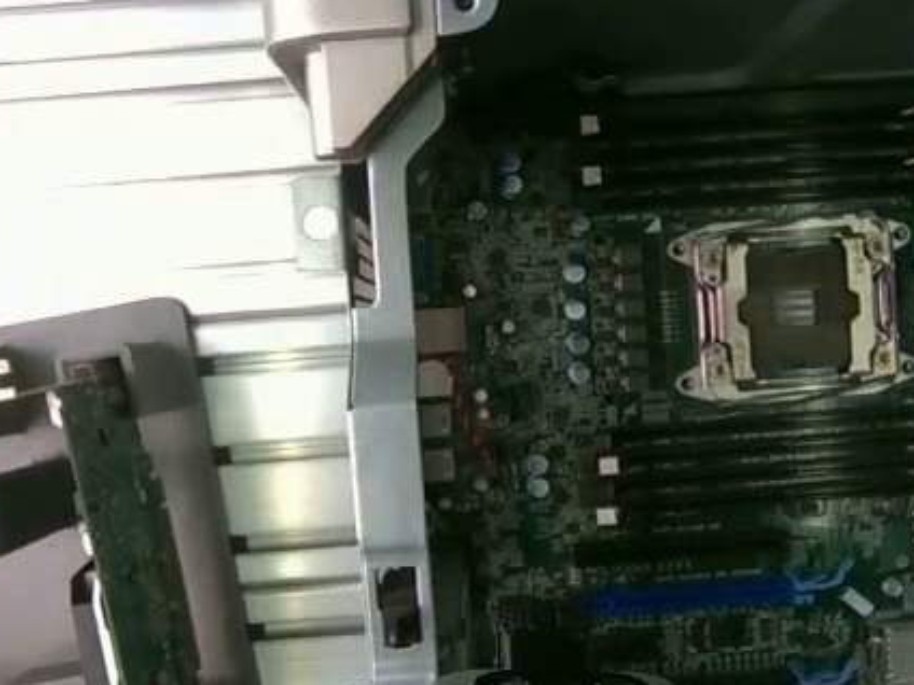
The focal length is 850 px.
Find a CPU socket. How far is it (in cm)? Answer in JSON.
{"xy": [792, 294], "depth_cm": 35.1}
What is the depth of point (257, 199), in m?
0.369
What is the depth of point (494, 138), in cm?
35.1
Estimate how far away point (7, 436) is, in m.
0.363
